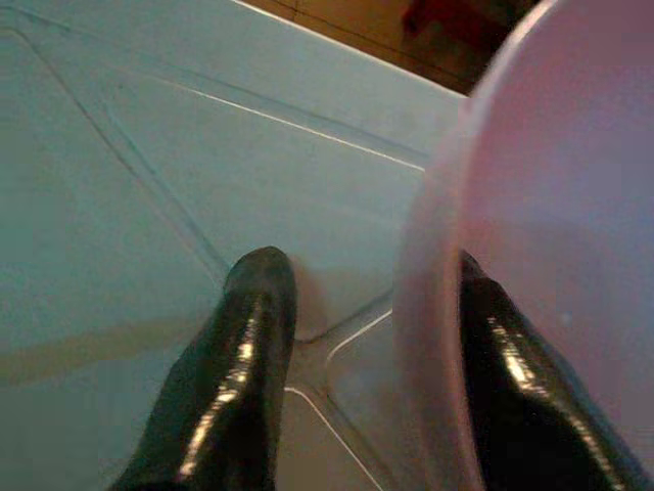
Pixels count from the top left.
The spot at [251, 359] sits 7 centimetres from the camera.
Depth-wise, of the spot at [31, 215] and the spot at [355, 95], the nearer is the spot at [31, 215].
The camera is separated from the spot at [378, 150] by 13 centimetres.
